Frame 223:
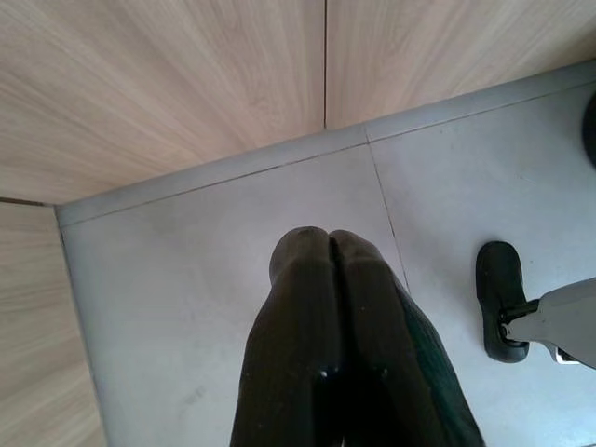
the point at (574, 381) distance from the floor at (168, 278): 0.719 metres
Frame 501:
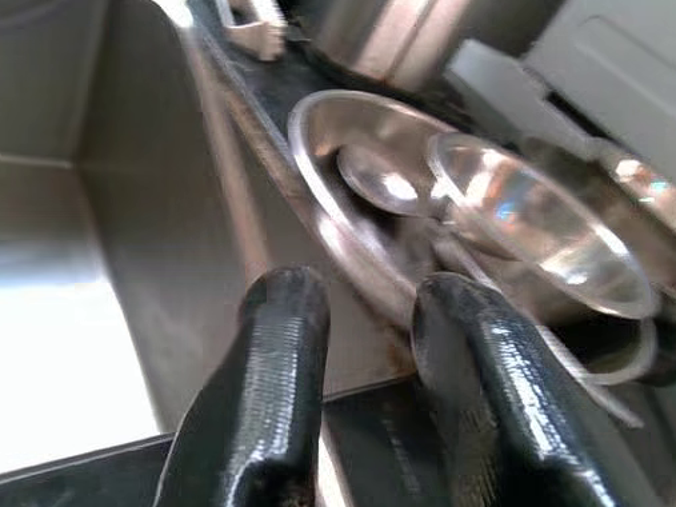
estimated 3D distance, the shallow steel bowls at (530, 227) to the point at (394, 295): 0.135 metres
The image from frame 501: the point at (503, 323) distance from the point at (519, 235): 0.230 metres
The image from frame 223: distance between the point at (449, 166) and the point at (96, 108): 0.545 metres
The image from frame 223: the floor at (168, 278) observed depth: 0.689 metres
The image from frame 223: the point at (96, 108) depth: 0.363 metres
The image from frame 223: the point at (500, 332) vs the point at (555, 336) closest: the point at (555, 336)
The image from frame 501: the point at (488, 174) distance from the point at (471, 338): 0.232 metres
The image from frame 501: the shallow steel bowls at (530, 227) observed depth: 0.292 metres
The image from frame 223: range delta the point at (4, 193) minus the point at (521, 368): -0.085 metres
